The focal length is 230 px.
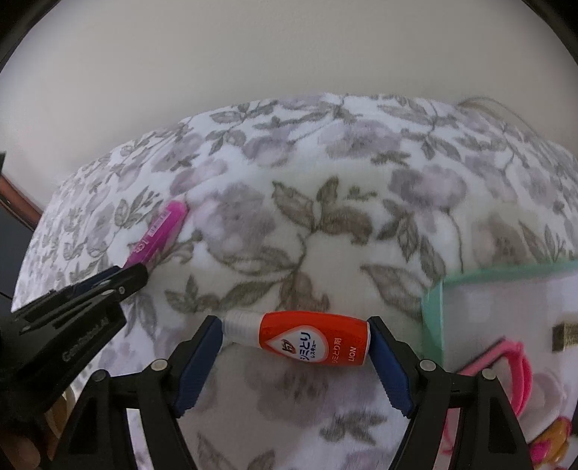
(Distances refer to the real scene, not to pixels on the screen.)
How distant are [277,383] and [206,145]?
242 millimetres

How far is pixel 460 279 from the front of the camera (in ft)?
0.291

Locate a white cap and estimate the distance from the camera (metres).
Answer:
(241, 328), 0.106 metres

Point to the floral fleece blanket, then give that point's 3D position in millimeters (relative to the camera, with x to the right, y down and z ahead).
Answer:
[324, 217], at (24, -12, 154)

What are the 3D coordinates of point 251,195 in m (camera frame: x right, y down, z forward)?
(-0.029, -0.031, 0.179)

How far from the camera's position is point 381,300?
120 mm

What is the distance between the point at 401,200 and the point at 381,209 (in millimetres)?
19

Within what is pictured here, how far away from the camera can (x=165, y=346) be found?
131mm

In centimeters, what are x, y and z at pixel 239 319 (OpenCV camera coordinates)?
(-2.5, 4.2, 10.8)

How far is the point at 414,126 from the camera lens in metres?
0.190

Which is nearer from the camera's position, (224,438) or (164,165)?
(224,438)

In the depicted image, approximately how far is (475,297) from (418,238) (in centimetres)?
5.5

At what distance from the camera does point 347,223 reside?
14.9 centimetres

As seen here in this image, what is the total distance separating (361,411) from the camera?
91 millimetres

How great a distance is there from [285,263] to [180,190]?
13.6 centimetres

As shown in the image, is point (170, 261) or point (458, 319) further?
point (170, 261)

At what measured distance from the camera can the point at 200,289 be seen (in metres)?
0.147

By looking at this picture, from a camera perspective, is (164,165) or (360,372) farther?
(164,165)

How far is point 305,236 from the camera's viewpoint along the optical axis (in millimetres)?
151
